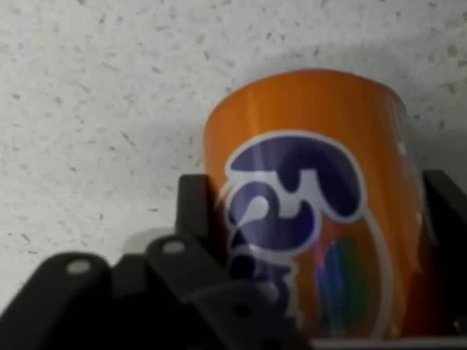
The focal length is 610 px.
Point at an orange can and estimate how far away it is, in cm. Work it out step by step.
Location: (312, 169)
Opposite edges: (219, 226), (423, 194)
Apparent size = sqrt((423 - 219)**2 + (226 - 194)**2) = 206 px
True size ~ 4.9 cm
Distance = focal length * true size / apparent size = 610 * 4.9 / 206 = 14.5 cm
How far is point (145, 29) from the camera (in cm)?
18.8
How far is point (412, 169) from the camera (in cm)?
15.0
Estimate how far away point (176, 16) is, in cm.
18.5
